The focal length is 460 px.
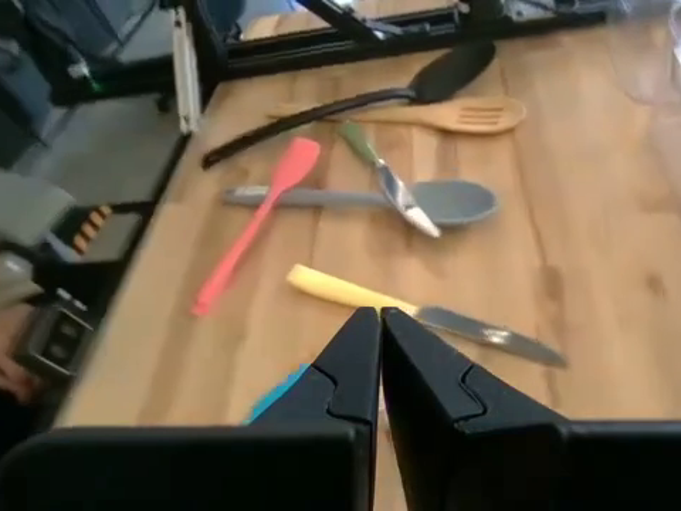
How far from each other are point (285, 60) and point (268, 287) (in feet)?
1.203

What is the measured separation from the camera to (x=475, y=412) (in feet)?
0.200

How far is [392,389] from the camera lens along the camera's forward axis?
0.301 ft

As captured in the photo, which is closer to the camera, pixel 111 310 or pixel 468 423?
pixel 468 423

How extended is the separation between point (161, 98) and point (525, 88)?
0.489 meters

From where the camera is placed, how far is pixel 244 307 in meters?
0.390

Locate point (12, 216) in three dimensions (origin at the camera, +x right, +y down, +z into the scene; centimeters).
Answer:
(-39.4, -4.7, 54.9)

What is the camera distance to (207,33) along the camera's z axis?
595 mm

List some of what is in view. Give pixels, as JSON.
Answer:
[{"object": "cream-handled knife", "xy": [419, 312]}]

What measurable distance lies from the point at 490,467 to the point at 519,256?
0.337 m

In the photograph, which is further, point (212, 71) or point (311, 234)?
point (212, 71)

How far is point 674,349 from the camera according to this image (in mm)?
294

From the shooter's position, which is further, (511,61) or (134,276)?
(511,61)

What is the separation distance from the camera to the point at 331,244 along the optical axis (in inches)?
16.26

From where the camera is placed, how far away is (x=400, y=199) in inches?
15.56

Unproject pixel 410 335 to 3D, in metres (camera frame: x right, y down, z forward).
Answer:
(0.013, 0.015, 0.089)

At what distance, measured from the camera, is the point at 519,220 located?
1.261ft

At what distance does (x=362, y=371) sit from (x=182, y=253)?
40.5 cm
